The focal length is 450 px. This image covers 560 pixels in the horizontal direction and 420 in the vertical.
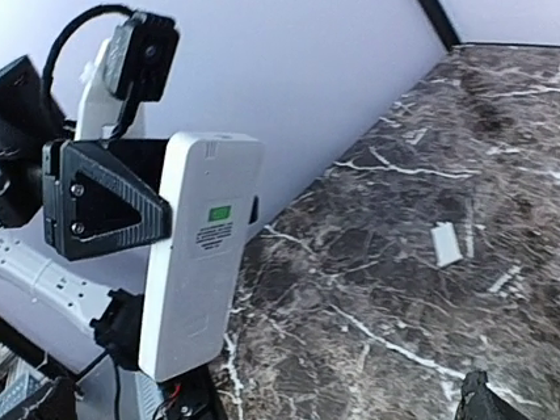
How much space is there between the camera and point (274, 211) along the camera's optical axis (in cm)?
78.8

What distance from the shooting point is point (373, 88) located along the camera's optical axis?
80.2 cm

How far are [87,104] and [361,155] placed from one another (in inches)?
21.27

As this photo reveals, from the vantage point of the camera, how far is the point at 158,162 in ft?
0.89

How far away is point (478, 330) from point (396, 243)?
175mm

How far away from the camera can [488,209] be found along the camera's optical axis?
18.64 inches

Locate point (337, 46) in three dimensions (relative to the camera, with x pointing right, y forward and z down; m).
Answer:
(0.105, 0.765, -0.292)

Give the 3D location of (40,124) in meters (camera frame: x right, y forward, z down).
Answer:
(-0.172, 0.287, -0.060)

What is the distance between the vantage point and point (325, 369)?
461mm

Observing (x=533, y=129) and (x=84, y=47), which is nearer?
(x=533, y=129)

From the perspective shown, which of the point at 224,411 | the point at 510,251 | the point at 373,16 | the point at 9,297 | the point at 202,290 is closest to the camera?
the point at 202,290

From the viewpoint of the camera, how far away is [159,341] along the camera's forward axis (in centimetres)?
21.8

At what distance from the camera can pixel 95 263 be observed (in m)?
0.72

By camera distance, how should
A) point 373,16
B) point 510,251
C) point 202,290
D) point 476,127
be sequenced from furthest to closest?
point 373,16 > point 476,127 > point 510,251 > point 202,290

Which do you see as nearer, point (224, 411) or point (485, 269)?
point (485, 269)

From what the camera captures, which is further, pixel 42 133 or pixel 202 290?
pixel 42 133

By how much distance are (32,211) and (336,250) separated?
1.271 feet

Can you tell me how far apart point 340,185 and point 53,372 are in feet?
2.02

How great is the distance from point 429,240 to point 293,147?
1.126 feet

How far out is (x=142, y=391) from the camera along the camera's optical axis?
61.5 cm

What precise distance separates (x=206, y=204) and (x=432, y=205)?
1.303 ft

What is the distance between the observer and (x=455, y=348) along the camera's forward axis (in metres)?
0.38

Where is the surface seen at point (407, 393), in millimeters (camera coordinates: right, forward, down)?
(117, 380, 169)
